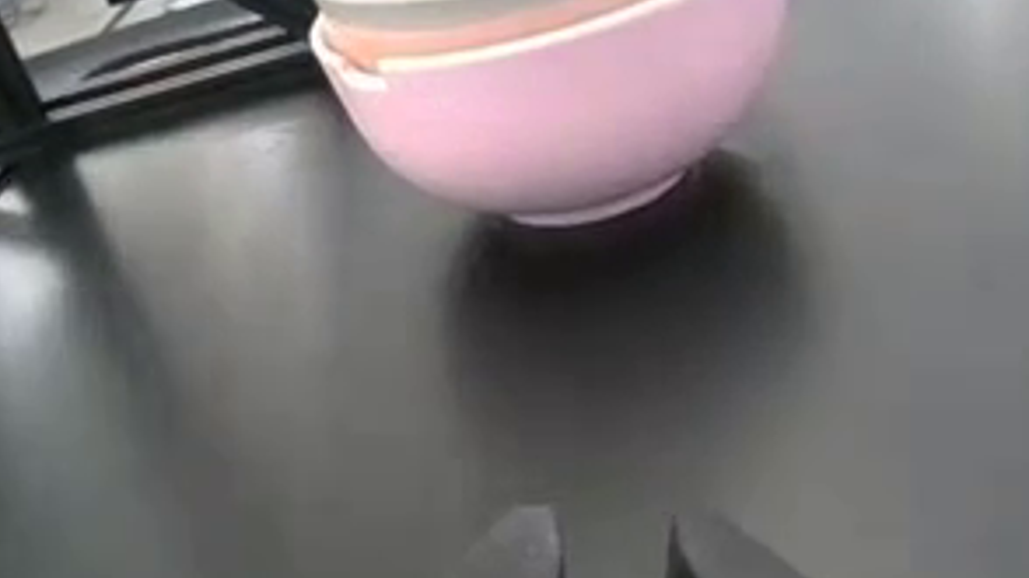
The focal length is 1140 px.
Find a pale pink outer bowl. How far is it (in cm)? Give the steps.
Position in the image: (551, 127)
Opposite edges: (373, 146), (781, 31)
Apparent span = sqrt((781 - 373)^2 + (146 - 31)^2) = 424 px
True span ≈ 15.5 cm
Distance from the camera = focal length * true span / apparent span = 1140 * 15.5 / 424 = 41.7 cm
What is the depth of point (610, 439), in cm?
34.2
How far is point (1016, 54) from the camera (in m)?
0.470
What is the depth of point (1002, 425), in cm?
30.1
